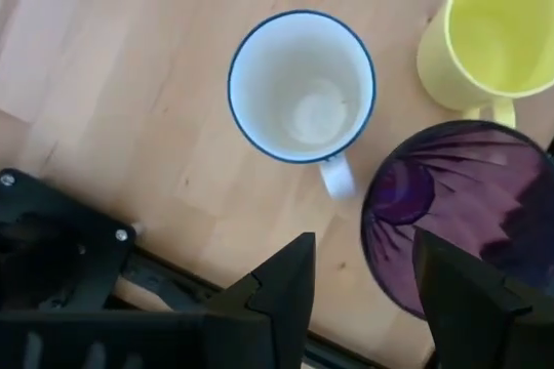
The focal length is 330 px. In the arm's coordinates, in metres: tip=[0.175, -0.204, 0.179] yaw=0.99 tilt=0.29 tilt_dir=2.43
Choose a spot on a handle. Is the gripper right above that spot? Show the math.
Handle: pixel (335, 168)
Where the gripper would land: (330, 196)
Offset right in the picture ≈ -0.002 m
Offset up in the picture ≈ 0.025 m
Picture right, in the arm's axes = (cos(yaw), sin(yaw)) = (cos(0.99), sin(0.99)) = (0.549, 0.836)
Picture up, in the arm's axes = (-sin(yaw), cos(yaw)) = (-0.836, 0.549)
Move = offset right · picture right + offset up · picture up = -0.002 · (0.549, 0.836) + 0.025 · (-0.836, 0.549) = (-0.022, 0.012) m
New position = tip + move = (0.175, -0.204) + (-0.022, 0.012) = (0.153, -0.192) m
Length of the move = √((-0.022)² + 0.012²) = 0.025 m
Lined up (within 0.02 m)? 0.025 ≥ 0.02, so no
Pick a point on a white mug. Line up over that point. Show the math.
White mug: pixel (306, 100)
Where the gripper would land: (330, 196)
Offset right in the picture ≈ -0.022 m
Offset up in the picture ≈ 0.084 m
Picture right, in the arm's axes = (cos(yaw), sin(yaw)) = (cos(0.99), sin(0.99)) = (0.549, 0.836)
Picture up, in the arm's axes = (-sin(yaw), cos(yaw)) = (-0.836, 0.549)
Move = offset right · picture right + offset up · picture up = -0.022 · (0.549, 0.836) + 0.084 · (-0.836, 0.549) = (-0.082, 0.028) m
New position = tip + move = (0.175, -0.204) + (-0.082, 0.028) = (0.093, -0.176) m
Length of the move = √((-0.082)² + 0.028²) = 0.087 m
Lined up before the move (within 0.02 m)? 0.087 ≥ 0.02, so no
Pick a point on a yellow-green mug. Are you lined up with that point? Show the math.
Yellow-green mug: pixel (502, 46)
Where the gripper would land: (330, 196)
Offset right in the picture ≈ 0.133 m
Offset up in the picture ≈ 0.121 m
Picture right, in the arm's axes = (cos(yaw), sin(yaw)) = (cos(0.99), sin(0.99)) = (0.549, 0.836)
Picture up, in the arm's axes = (-sin(yaw), cos(yaw)) = (-0.836, 0.549)
Move = offset right · picture right + offset up · picture up = 0.133 · (0.549, 0.836) + 0.121 · (-0.836, 0.549) = (-0.028, 0.178) m
New position = tip + move = (0.175, -0.204) + (-0.028, 0.178) = (0.147, -0.026) m
Length of the move = √((-0.028)² + 0.178²) = 0.180 m
Lined up (within 0.02 m)? 0.180 ≥ 0.02, so no
